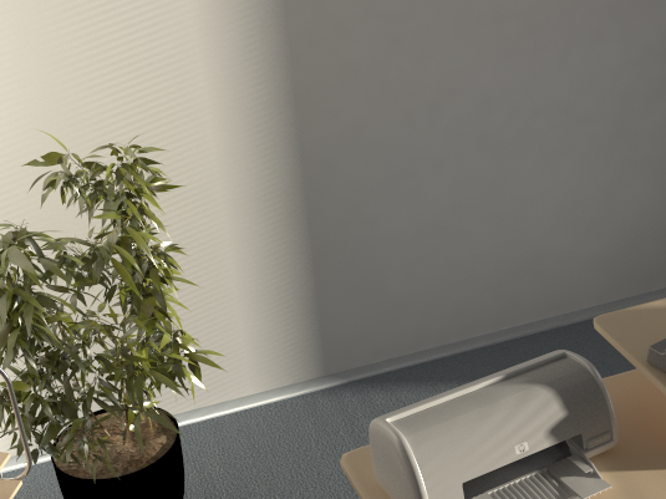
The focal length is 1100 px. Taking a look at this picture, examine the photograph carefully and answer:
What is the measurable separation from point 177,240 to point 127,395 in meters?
0.61

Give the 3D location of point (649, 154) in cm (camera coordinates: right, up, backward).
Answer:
(109, 33, -372)

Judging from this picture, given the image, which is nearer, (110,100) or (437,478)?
(437,478)

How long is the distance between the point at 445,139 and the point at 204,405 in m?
1.14

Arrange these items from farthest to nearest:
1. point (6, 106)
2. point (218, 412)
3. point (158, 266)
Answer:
point (218, 412) → point (6, 106) → point (158, 266)

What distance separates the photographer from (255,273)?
3452 millimetres

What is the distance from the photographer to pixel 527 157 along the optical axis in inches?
141

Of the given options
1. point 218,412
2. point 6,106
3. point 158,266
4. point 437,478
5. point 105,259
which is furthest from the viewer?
point 218,412

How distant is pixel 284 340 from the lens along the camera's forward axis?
3.58m

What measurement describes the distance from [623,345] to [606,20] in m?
1.66

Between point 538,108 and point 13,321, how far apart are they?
1771 mm

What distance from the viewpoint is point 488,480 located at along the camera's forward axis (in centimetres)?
199

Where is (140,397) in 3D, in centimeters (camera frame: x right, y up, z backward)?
(-47, -37, -280)

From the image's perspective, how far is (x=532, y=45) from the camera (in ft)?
11.2

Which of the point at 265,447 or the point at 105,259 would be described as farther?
the point at 265,447

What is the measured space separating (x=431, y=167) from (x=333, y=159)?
33 cm

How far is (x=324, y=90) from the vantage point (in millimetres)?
3271

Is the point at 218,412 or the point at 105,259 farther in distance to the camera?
the point at 218,412

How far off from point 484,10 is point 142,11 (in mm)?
1013

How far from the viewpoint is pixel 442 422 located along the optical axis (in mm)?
1947

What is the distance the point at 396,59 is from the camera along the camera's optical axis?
330cm

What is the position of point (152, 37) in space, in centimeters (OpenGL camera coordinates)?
(-49, 57, -306)

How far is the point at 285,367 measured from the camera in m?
3.62
